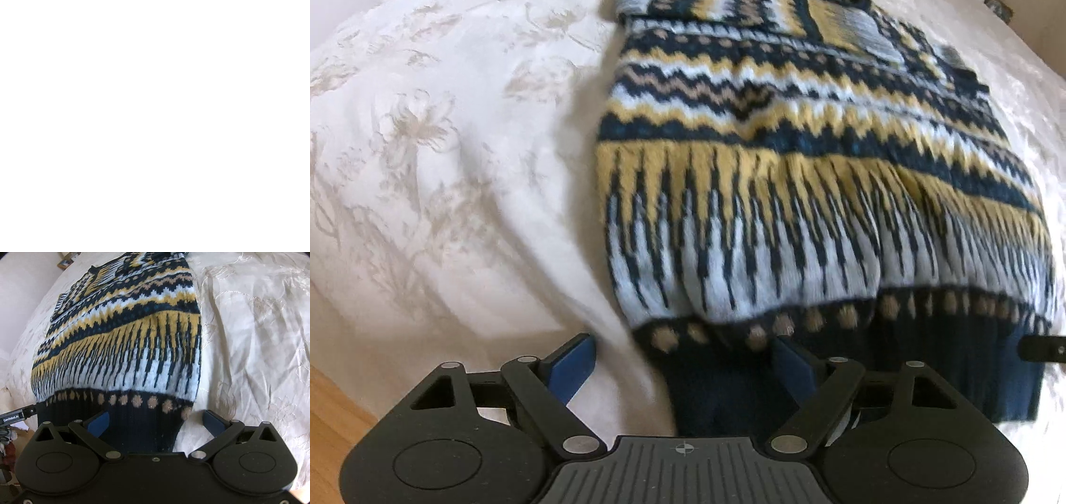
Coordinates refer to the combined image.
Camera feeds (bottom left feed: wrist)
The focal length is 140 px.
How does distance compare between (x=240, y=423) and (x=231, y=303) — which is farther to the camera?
(x=231, y=303)

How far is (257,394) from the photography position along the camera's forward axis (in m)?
0.115

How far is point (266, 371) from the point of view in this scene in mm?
113

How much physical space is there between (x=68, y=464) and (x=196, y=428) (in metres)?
0.114

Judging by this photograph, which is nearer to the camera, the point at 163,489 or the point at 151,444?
the point at 163,489

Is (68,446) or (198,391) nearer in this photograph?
(68,446)

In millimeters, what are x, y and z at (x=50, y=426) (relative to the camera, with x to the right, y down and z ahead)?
(-69, 29, 70)

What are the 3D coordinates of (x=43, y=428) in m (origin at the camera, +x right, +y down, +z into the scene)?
(-0.073, 0.031, 0.067)

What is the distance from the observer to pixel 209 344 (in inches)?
5.49

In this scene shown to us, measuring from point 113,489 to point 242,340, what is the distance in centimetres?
15.7

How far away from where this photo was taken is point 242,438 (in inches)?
2.99

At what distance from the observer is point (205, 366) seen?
13.7 cm

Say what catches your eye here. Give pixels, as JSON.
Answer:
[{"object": "sweater", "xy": [126, 348]}]

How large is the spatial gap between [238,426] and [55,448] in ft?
0.344

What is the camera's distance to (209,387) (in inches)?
5.27

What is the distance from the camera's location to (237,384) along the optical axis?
0.408ft

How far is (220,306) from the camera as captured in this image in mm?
140

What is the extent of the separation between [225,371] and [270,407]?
0.199 ft
